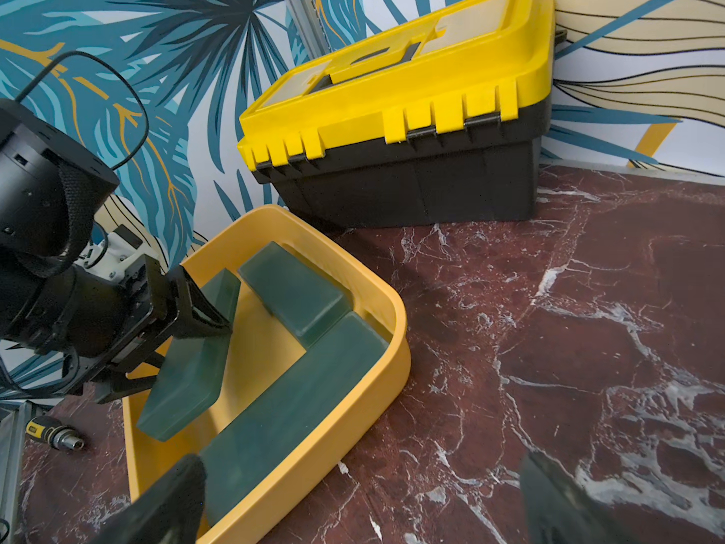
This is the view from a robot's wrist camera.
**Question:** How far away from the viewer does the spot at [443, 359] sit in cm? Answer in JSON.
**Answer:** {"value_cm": 30.7}

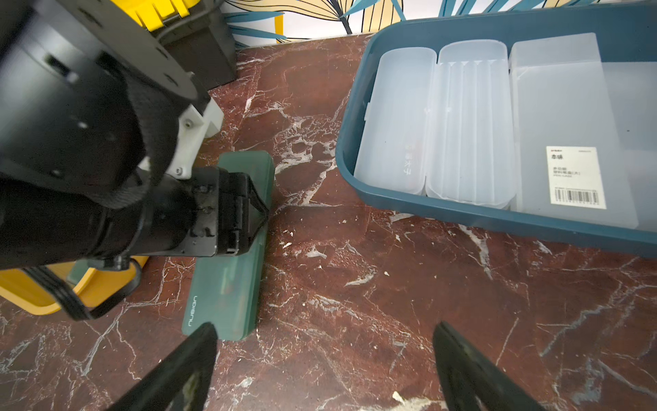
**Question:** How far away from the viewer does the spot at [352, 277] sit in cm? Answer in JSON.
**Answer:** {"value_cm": 25.9}

